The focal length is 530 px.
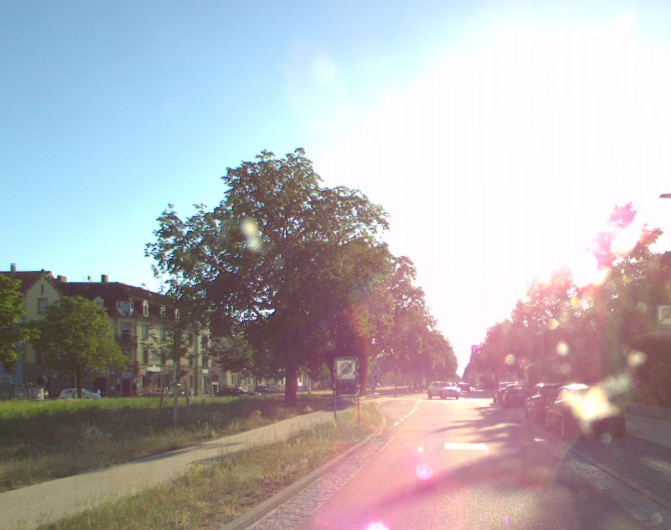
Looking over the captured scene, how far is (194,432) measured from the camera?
14.9 metres

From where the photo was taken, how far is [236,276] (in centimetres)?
2571

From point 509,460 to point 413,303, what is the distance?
1490 inches

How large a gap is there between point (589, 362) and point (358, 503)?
25.5m

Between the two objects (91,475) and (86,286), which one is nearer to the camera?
(91,475)

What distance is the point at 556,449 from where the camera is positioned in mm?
11234

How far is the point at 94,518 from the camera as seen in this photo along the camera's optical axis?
598cm

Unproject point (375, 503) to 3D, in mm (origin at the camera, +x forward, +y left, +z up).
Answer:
(6611, -507, -3058)

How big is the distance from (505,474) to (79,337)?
4657cm

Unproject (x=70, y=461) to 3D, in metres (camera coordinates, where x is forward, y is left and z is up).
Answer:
(10.10, 4.52, -3.46)

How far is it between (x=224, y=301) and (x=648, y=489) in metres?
19.8

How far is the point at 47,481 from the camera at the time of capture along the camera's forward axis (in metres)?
8.68

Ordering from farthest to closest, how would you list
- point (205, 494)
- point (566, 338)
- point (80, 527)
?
point (566, 338) → point (205, 494) → point (80, 527)

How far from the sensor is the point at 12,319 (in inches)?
1684

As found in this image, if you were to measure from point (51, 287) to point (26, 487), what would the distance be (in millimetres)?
83222

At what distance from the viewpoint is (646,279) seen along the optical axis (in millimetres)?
26809

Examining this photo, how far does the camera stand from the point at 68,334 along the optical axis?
160 ft

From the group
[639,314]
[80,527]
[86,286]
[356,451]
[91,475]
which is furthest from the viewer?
[86,286]

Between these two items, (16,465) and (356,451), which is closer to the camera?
(16,465)

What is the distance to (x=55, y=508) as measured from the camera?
6.98m

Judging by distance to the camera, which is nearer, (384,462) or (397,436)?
(384,462)

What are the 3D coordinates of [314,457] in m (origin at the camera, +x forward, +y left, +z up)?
(9.66, 0.38, -3.49)

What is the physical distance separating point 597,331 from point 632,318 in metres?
4.78
